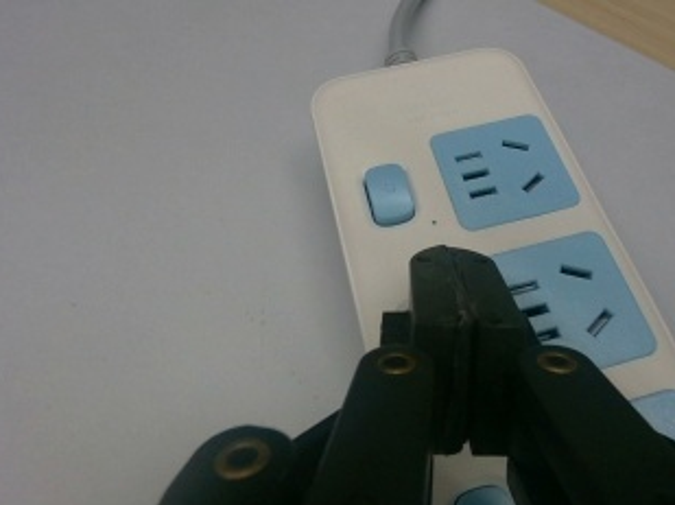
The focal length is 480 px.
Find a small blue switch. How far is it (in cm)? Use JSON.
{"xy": [387, 191], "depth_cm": 12.8}
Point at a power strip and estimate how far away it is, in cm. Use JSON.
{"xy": [448, 162], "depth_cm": 13.4}
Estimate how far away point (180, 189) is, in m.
0.169
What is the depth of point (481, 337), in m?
0.073
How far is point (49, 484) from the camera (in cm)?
12.4
